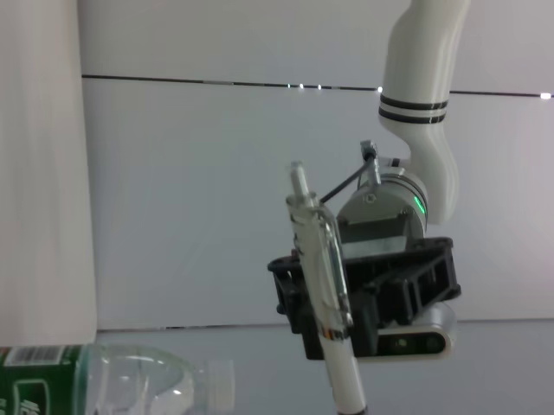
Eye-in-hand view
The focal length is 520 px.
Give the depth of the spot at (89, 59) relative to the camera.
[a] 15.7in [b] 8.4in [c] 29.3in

[c] 29.3in

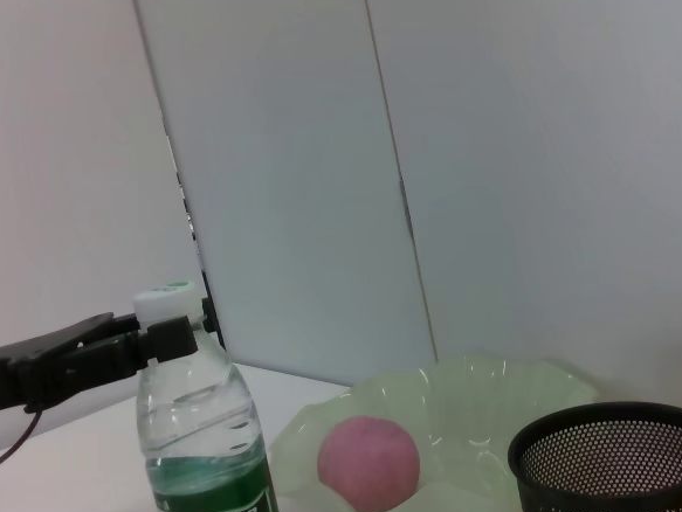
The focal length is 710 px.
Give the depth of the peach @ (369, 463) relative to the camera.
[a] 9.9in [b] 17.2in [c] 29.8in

[b] 17.2in

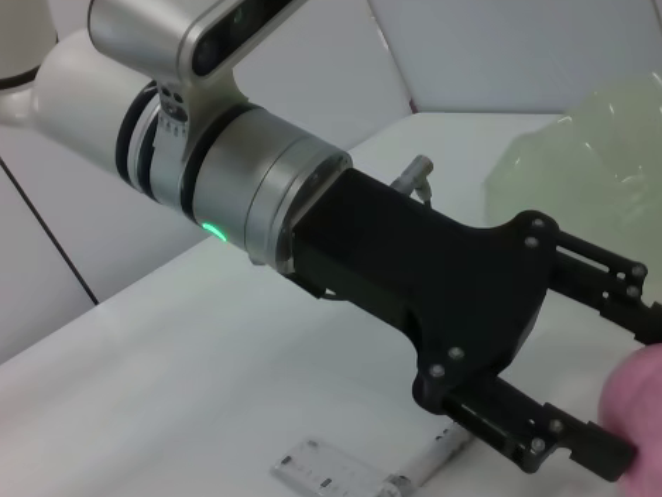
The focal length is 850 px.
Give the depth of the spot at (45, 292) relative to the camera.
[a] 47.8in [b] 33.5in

[b] 33.5in

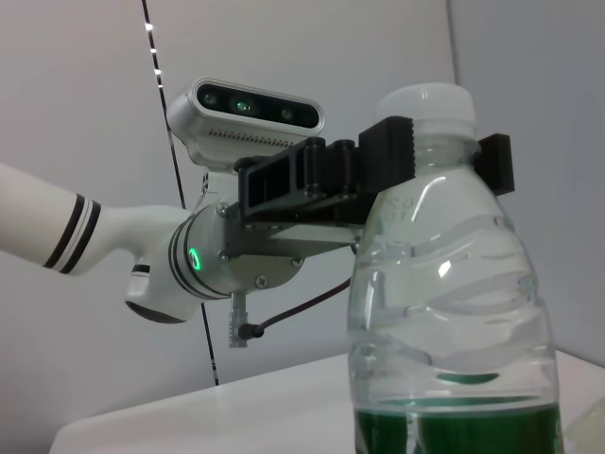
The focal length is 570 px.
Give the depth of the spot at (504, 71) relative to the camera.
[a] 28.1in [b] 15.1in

[a] 28.1in

